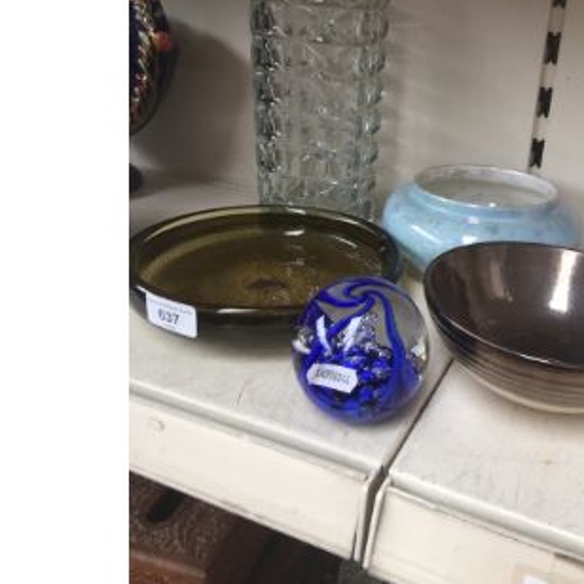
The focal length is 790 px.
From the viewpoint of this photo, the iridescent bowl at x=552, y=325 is 52.8 centimeters away.
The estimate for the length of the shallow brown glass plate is 20.0 centimeters.
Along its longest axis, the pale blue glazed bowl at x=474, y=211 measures 14.0 centimeters.
